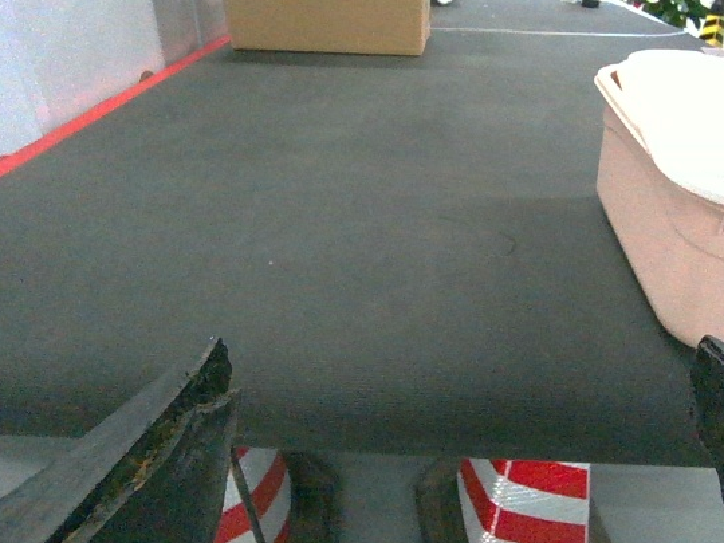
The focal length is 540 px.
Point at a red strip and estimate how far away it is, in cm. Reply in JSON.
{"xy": [558, 479], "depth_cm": 88.8}
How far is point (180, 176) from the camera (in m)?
0.687
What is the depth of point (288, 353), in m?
0.420
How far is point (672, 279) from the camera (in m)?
0.404
